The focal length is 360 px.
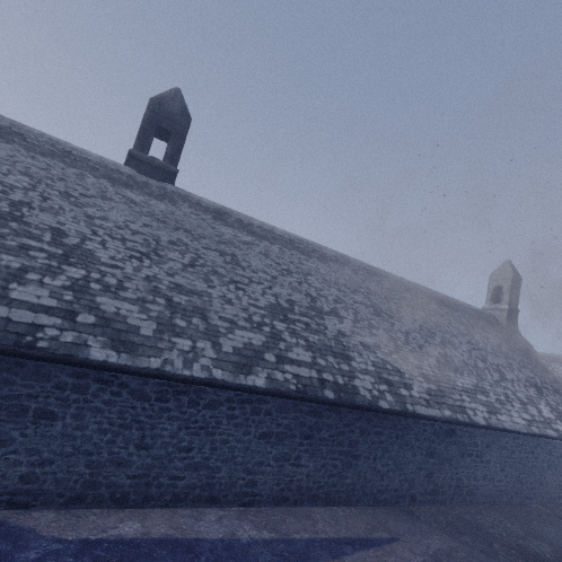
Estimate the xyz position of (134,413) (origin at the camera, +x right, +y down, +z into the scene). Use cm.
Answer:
(-308, 286, 793)

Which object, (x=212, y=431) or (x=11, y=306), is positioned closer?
(x=11, y=306)

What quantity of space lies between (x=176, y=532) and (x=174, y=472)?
1224 millimetres

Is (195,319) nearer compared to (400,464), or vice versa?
(195,319)

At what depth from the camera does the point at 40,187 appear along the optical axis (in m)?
11.1

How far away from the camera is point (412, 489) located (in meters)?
11.1

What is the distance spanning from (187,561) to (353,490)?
5.44 metres

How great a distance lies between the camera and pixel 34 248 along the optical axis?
29.9ft

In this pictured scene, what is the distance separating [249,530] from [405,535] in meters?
4.26

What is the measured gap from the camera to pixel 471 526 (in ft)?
34.0

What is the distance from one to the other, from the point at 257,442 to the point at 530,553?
8369mm

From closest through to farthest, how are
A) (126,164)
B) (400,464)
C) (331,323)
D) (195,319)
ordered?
(195,319) < (400,464) < (331,323) < (126,164)

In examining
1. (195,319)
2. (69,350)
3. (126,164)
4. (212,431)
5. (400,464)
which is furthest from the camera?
(126,164)

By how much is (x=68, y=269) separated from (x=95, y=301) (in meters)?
1.18

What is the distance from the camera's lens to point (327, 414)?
9.93m

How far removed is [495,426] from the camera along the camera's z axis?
12.8 m

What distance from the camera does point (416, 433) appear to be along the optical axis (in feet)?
37.1

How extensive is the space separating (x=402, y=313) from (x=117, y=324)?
1226 cm

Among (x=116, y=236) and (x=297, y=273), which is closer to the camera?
(x=116, y=236)

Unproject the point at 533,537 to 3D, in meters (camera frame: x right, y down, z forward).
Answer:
(7.93, 8.09, 10.45)

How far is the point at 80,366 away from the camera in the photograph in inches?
292

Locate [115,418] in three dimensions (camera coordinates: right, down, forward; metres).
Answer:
(-3.41, 2.89, 7.78)

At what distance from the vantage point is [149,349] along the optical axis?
8354 millimetres
